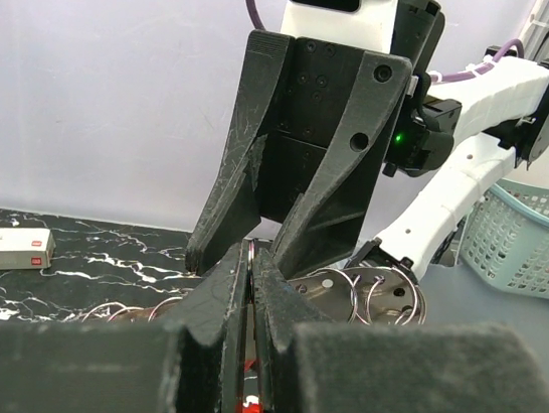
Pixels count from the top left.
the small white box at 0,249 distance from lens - 505 mm
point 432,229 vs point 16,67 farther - point 16,67
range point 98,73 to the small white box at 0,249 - 295 mm
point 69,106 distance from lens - 616 mm
